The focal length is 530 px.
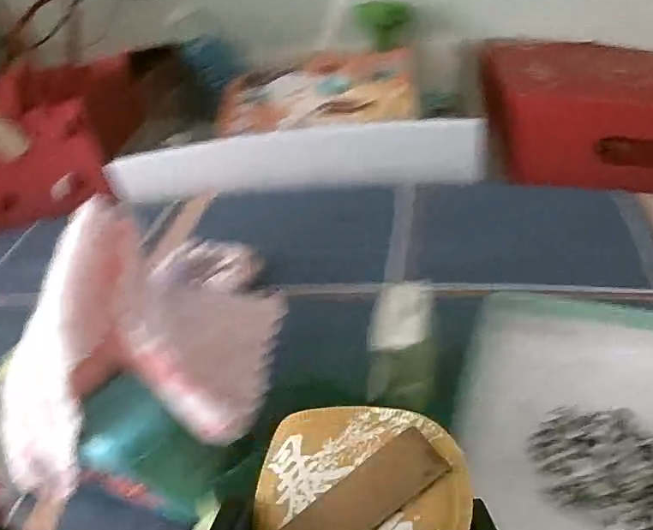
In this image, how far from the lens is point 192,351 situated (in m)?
0.221

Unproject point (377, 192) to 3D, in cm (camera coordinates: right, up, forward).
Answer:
(4.6, 6.7, 47.7)

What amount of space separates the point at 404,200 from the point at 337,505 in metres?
0.384

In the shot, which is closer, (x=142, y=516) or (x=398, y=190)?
(x=142, y=516)

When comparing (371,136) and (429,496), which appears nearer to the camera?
(429,496)

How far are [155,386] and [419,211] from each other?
0.285m

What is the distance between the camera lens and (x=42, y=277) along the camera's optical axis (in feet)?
1.534

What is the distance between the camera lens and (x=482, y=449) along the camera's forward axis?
257 millimetres

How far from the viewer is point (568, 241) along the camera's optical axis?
1.263ft

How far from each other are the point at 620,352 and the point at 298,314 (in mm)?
215

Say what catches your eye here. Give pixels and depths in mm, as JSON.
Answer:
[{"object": "black-and-white scrunchie", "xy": [613, 476], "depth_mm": 197}]

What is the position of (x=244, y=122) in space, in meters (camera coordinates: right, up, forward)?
(-0.097, 0.173, 0.610)

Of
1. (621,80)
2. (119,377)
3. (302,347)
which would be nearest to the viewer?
(119,377)

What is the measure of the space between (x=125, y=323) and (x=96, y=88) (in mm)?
452

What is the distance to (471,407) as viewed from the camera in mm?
278

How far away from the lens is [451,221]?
425 mm

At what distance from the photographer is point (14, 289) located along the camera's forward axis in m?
0.462

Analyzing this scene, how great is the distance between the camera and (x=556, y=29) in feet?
2.227
